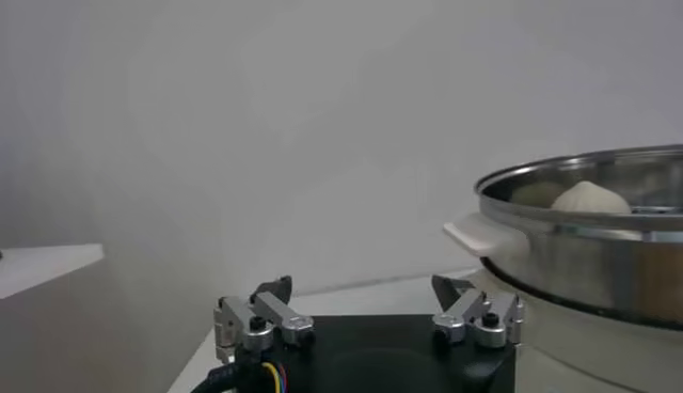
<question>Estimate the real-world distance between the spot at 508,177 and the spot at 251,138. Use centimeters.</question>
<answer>44.3</answer>
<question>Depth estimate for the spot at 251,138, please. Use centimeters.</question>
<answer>64.9</answer>
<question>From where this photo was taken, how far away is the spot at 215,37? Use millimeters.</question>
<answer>614</answer>
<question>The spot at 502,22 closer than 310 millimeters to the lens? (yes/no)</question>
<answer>no</answer>
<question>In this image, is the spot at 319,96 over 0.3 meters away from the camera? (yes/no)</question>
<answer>yes</answer>
